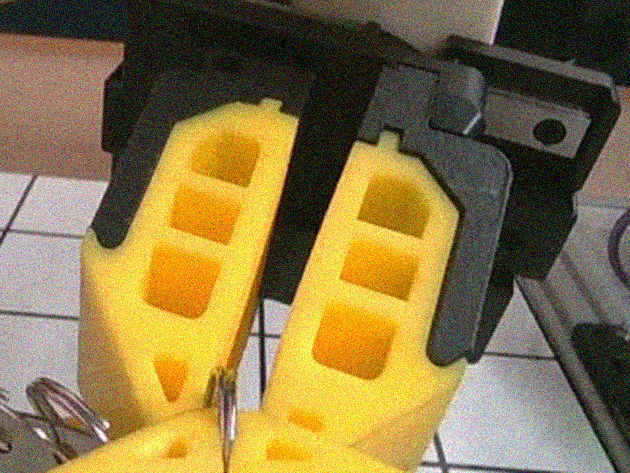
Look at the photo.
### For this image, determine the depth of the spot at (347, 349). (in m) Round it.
0.12 m

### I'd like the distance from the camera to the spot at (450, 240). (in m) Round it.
0.12 m

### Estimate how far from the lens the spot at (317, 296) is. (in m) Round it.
0.11 m

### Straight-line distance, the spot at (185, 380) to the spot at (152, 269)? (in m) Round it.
0.02 m

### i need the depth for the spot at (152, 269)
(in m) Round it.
0.12 m

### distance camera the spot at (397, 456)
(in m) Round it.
0.11 m

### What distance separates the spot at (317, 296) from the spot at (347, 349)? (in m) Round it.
0.01 m

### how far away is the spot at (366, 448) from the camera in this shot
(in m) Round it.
0.11 m

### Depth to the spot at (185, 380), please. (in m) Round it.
0.11 m

